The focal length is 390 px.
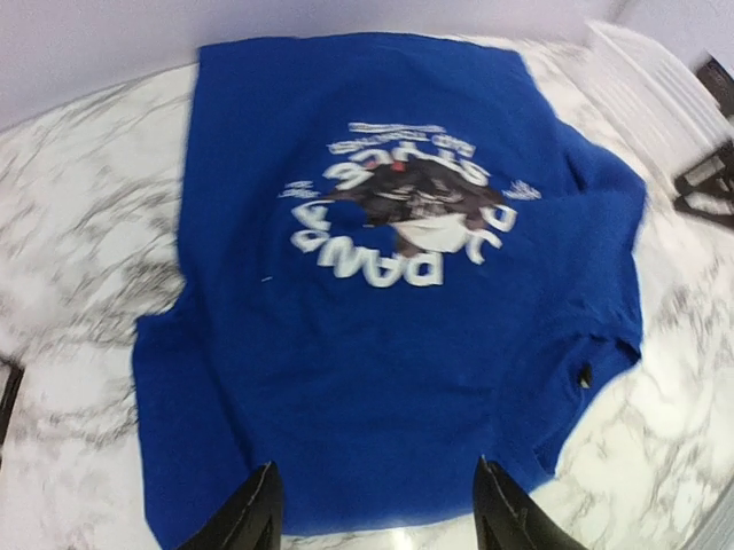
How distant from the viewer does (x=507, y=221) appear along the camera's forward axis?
0.308m

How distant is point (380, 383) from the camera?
0.254 meters

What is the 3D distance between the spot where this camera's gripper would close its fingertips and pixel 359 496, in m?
0.151

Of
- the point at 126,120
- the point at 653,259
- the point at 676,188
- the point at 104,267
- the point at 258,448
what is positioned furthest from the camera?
the point at 653,259

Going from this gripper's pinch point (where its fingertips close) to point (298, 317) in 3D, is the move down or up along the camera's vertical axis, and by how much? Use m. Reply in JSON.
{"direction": "up", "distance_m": 0.029}

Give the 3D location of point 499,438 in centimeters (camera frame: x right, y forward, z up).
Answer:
(8.7, 24.4, -10.8)

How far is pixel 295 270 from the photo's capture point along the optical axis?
27.9 cm

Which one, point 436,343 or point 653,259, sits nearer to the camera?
point 436,343

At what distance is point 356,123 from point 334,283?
18.5cm

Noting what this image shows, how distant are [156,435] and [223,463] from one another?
0.049m

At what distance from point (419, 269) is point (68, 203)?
327 mm

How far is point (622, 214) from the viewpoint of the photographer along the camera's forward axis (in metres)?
0.316

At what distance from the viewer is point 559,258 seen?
305mm

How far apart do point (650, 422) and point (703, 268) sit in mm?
254

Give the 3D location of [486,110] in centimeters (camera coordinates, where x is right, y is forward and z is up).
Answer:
(13.5, 42.0, 20.6)

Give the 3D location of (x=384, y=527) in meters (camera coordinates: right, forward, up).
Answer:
(0.007, 0.213, -0.157)

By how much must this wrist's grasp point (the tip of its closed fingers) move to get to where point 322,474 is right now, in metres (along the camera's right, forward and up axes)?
(-0.033, 0.129, -0.068)

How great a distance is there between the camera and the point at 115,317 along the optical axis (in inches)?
9.67

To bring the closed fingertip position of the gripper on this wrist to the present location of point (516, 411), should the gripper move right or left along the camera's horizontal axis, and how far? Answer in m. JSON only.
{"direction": "right", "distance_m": 0.100}

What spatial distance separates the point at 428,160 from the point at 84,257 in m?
0.321

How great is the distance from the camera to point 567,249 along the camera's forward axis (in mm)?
308

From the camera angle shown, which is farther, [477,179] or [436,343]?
[477,179]

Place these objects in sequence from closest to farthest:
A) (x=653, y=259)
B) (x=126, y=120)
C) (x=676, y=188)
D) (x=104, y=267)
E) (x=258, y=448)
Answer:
1. (x=258, y=448)
2. (x=104, y=267)
3. (x=676, y=188)
4. (x=126, y=120)
5. (x=653, y=259)

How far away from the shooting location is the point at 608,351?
0.282 m

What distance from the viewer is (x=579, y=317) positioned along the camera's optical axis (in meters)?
0.292

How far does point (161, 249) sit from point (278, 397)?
0.153 metres
